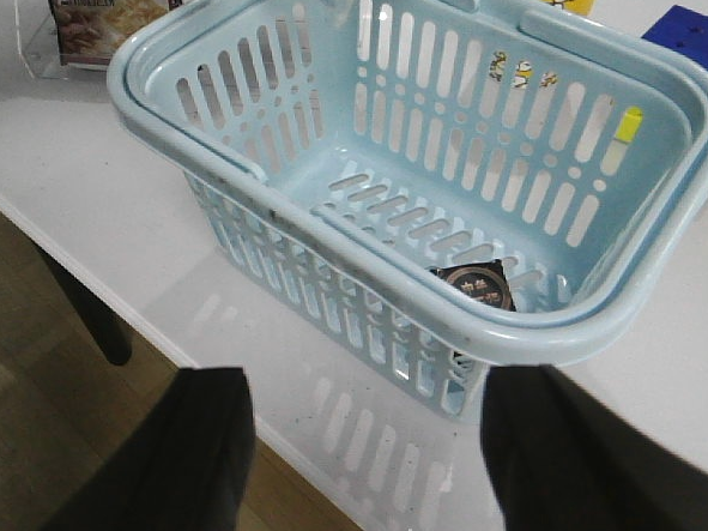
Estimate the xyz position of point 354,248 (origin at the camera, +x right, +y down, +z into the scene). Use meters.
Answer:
(0.000, -0.007, 0.262)

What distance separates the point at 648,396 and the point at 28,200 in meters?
0.530

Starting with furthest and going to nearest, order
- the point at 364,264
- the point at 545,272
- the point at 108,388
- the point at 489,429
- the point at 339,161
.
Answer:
the point at 108,388, the point at 339,161, the point at 545,272, the point at 364,264, the point at 489,429

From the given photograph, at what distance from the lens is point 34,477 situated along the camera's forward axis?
3.901 feet

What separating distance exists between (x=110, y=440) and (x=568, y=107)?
115.2cm

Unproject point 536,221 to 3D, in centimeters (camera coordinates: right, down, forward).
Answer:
(14.3, -3.5, 46.2)

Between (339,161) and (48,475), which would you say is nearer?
(339,161)

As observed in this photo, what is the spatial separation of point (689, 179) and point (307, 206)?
0.304 metres

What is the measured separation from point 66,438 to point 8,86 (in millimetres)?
851

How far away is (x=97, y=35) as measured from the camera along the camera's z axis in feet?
1.940

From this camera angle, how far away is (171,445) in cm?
8.7

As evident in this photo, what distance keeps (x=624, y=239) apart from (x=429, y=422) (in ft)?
0.632

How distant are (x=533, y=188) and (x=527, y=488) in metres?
0.399

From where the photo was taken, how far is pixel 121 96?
325 millimetres

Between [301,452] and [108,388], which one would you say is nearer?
[301,452]

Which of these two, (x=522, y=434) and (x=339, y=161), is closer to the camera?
(x=522, y=434)

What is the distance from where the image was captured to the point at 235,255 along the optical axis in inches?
17.80

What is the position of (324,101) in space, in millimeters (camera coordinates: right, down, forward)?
(-26, -140, 501)

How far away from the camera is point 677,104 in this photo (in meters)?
0.336

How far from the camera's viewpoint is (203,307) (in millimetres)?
463

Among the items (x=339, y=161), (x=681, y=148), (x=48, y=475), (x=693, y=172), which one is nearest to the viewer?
(x=693, y=172)

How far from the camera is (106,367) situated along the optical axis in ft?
4.345

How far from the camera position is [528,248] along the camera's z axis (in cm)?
47.8
